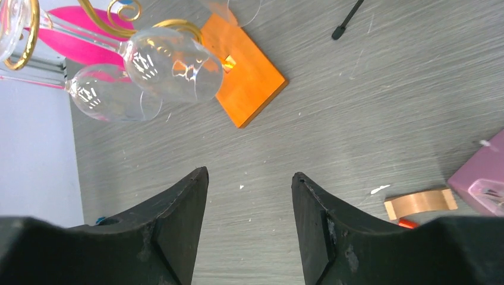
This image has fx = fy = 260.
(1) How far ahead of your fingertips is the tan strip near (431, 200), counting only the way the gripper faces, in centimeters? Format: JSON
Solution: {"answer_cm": 6.7}
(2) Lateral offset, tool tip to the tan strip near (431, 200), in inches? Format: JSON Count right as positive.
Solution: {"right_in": 8.9}
